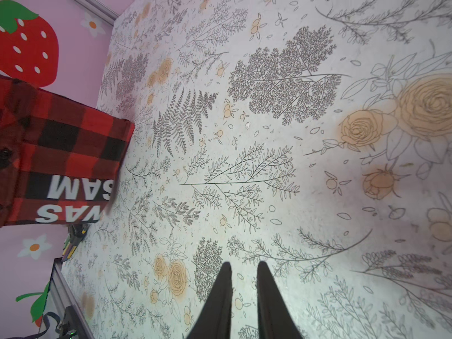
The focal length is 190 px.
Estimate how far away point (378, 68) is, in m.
0.140
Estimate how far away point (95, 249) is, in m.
0.406
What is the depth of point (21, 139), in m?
0.277
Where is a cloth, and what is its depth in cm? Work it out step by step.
Location: (52, 146)
Edges: (55, 94), (55, 223)
Apparent size = 223 - 94 = 129 px
Physical size ~ 20.9 cm
Distance = focal length * physical size / apparent size = 190 * 20.9 / 129 = 30.8 cm
